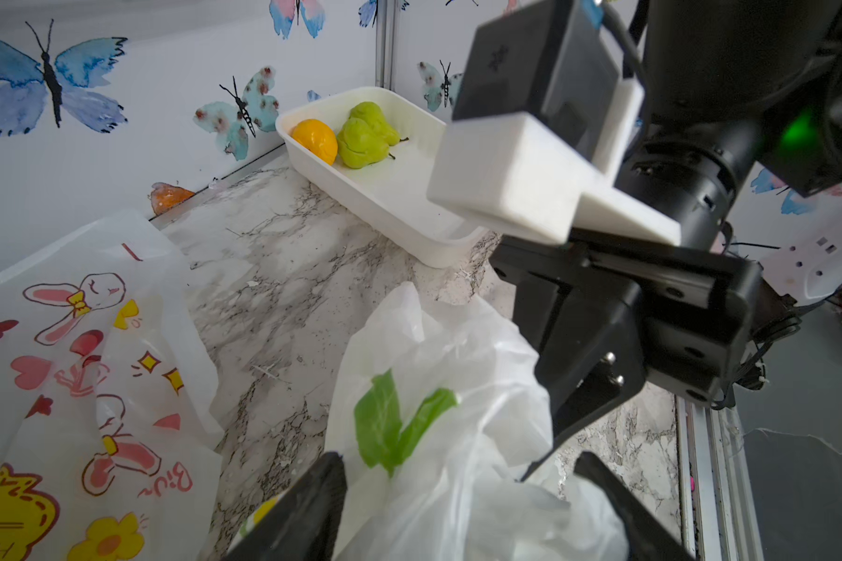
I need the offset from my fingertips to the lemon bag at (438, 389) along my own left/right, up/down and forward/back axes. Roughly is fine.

Left: 0cm, then up: 3cm, then forward: 0cm

